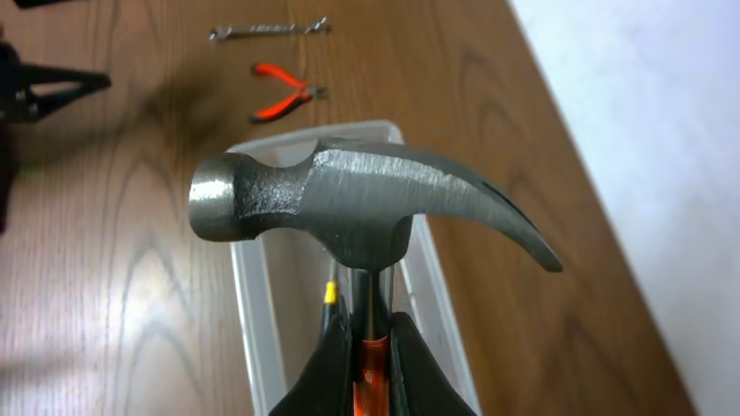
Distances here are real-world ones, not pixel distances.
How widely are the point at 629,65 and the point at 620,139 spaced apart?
0.276 ft

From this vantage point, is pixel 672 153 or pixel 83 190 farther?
pixel 83 190

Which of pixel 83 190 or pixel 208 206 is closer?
pixel 208 206

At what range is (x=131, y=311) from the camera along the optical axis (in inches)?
16.19

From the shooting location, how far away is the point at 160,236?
438mm

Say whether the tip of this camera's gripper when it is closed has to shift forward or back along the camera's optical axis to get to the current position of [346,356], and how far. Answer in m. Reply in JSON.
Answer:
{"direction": "back", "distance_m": 0.022}

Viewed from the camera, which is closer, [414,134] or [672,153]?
[672,153]

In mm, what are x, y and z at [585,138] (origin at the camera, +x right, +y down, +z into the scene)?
(293, -91, 499)

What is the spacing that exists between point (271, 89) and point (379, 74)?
0.497 feet

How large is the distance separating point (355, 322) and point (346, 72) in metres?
0.490

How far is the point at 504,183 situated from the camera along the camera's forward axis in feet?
1.614

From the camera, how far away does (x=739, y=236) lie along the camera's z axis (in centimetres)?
34.4

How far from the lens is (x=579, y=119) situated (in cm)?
50.1

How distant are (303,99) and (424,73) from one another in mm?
176

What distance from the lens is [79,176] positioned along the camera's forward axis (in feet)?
1.480

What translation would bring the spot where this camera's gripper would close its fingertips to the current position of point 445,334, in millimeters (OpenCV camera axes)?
(72, 81, 244)

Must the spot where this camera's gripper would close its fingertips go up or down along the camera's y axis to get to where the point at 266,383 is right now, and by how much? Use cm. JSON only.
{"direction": "down", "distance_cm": 15.5}

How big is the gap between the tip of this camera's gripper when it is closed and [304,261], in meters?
0.356

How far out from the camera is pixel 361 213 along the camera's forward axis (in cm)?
6.7

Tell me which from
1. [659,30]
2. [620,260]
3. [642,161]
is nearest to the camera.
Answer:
[659,30]

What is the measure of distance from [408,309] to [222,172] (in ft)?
1.292

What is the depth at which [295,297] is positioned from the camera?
1.408ft

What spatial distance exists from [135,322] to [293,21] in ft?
1.455

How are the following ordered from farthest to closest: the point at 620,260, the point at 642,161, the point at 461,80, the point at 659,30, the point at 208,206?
the point at 461,80
the point at 620,260
the point at 642,161
the point at 659,30
the point at 208,206

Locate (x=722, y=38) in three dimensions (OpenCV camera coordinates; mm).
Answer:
(308, -146, 324)

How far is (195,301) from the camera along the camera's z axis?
42.0 centimetres

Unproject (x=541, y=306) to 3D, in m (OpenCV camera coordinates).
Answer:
(0.210, 0.121, 0.449)
